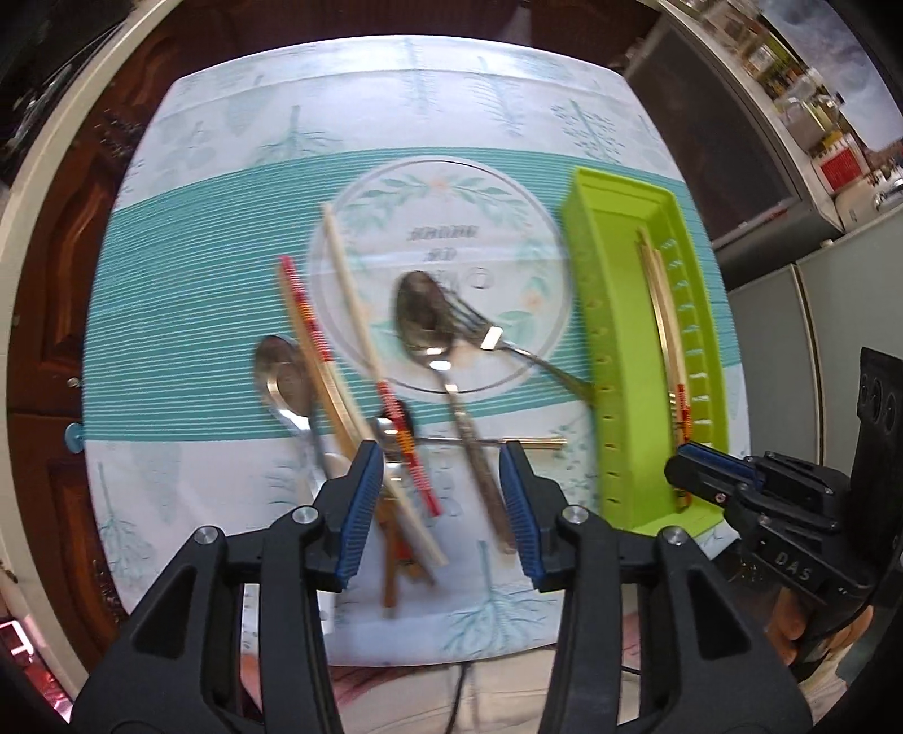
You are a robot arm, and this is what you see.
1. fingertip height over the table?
I'd estimate 96 millimetres.
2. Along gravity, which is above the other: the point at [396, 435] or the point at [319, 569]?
The point at [319, 569] is higher.
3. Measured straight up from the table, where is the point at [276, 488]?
Its height is 0 millimetres.
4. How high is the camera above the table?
The camera is at 229 millimetres.
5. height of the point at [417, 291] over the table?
Its height is 25 millimetres.
